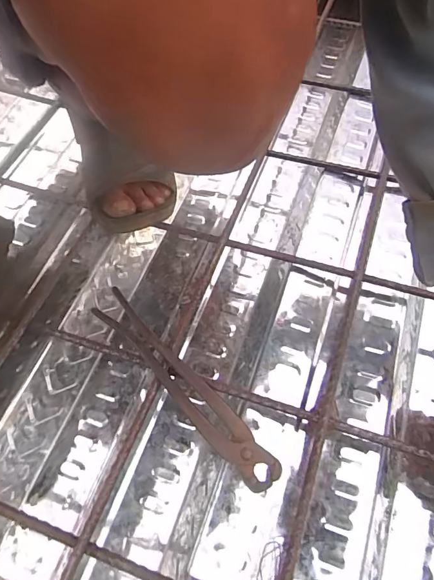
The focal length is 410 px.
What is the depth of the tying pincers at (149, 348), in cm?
35.8
